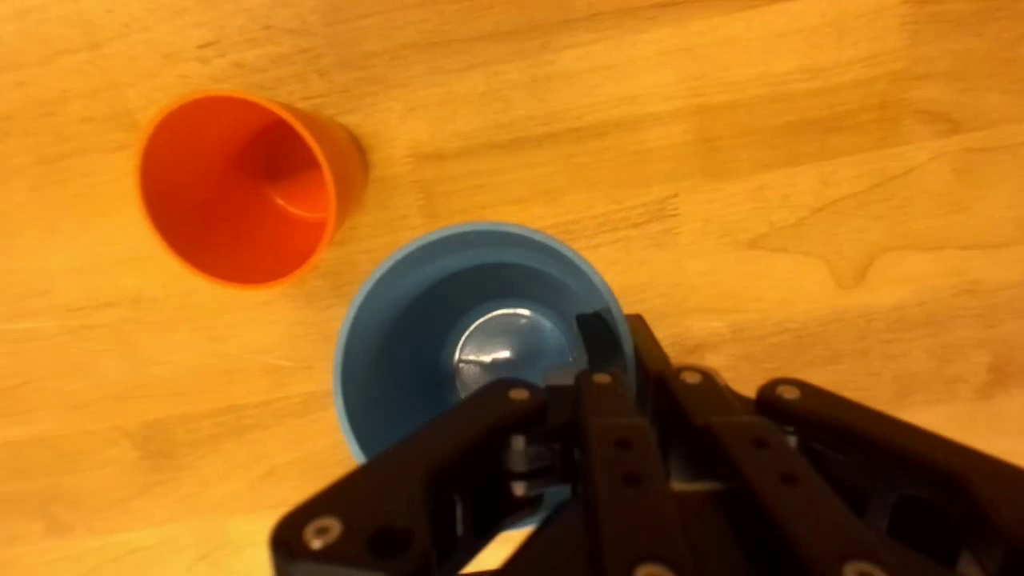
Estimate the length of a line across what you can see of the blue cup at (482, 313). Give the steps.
Real size: about 7.6 cm
Endpoints: (334, 372), (594, 270)
Size in the image = sqrt((594 - 334)^2 + (372 - 270)^2) = 279 px
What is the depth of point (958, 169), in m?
0.292
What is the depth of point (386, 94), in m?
0.292
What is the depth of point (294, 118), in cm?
22.5
